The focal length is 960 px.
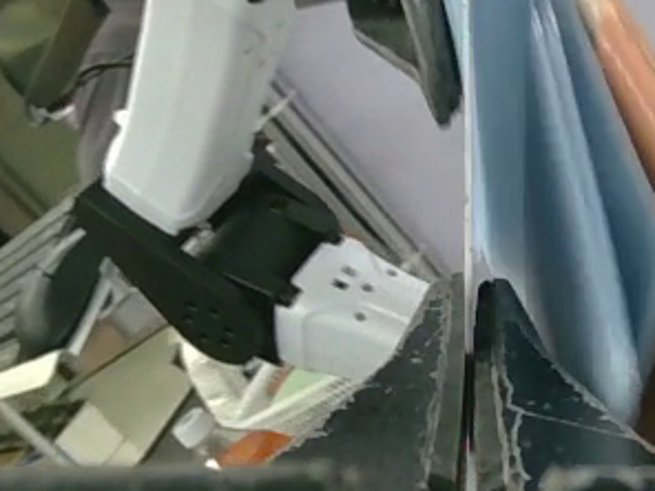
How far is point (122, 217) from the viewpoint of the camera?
505 millimetres

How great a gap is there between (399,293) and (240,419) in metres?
0.36

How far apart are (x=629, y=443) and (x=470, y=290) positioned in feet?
0.18

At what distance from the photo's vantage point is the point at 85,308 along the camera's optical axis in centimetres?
64.5

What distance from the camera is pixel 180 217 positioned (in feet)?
1.64

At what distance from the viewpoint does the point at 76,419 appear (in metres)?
4.85

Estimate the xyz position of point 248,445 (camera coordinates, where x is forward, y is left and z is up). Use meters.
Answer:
(0.819, 0.060, -0.163)

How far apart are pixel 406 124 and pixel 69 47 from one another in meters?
0.26

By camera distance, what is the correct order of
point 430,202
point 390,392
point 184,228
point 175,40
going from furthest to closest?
point 430,202, point 184,228, point 175,40, point 390,392

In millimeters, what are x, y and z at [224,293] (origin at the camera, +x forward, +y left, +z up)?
(503, 49, -23)

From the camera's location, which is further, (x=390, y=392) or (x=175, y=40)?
(x=175, y=40)

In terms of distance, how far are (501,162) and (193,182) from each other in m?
0.37

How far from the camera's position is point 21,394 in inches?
25.73

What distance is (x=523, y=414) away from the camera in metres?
0.09

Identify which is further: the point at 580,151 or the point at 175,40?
the point at 175,40

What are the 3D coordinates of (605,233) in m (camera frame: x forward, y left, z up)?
(0.125, -0.038, 0.002)

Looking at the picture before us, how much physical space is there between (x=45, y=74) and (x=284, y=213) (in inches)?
14.27

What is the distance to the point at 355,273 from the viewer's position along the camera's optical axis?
0.52 m

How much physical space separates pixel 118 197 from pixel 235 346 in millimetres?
97

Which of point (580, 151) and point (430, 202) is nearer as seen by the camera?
point (580, 151)

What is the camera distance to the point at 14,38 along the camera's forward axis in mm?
805

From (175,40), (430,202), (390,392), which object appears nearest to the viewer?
(390,392)

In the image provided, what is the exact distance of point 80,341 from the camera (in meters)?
0.63
